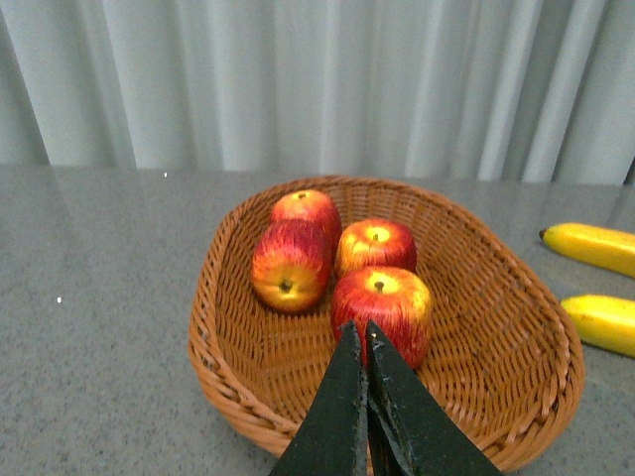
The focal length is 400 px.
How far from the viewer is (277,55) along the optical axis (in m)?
0.610

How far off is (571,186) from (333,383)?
0.696 metres

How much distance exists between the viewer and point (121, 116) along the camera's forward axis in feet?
2.171

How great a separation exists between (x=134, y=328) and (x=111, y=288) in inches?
2.86

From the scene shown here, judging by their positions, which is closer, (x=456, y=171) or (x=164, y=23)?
(x=164, y=23)

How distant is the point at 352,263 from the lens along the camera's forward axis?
1.021 ft

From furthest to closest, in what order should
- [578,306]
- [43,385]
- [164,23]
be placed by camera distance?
1. [164,23]
2. [578,306]
3. [43,385]

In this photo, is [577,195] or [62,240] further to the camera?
[577,195]

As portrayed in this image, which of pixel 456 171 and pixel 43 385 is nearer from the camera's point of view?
pixel 43 385

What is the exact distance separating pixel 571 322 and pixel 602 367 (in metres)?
0.096

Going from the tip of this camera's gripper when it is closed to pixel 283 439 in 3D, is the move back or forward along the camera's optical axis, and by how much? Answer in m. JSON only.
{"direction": "forward", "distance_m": 0.069}

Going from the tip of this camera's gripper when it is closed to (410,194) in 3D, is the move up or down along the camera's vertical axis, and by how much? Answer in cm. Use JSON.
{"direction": "up", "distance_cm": 7.4}

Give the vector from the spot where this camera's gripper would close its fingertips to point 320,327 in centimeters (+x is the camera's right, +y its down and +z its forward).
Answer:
(-0.6, 4.6, 21.7)

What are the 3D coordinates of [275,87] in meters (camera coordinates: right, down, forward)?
(-0.067, -0.250, 0.633)

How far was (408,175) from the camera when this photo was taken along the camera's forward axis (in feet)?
2.182

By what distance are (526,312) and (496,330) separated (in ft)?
0.092

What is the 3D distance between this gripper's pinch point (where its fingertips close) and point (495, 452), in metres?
0.115

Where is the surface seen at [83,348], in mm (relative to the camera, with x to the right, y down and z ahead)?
(-182, 82, 307)

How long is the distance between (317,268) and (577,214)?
43.1cm

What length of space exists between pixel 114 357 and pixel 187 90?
1.602 ft

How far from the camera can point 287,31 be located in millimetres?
593

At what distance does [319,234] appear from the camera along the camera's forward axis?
0.324 metres

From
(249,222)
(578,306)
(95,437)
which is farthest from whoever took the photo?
(249,222)

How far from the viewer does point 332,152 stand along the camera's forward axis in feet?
2.104

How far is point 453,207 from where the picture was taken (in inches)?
15.21

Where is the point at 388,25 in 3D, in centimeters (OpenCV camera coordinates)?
(10.5, -32.2, 57.9)

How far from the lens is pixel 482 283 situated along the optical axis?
0.320 metres
